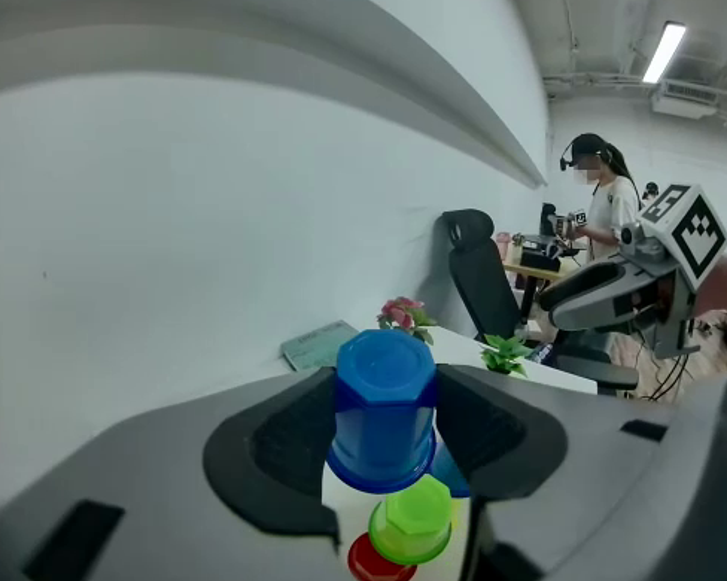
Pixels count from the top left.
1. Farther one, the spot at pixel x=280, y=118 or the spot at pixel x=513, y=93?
the spot at pixel x=513, y=93
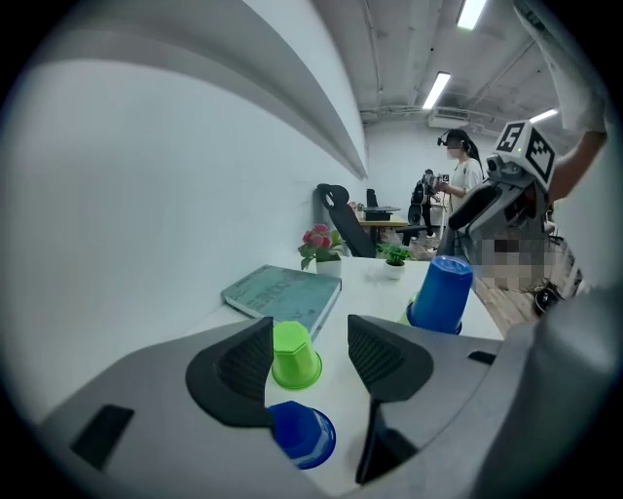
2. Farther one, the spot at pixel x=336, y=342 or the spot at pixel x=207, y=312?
the spot at pixel x=207, y=312
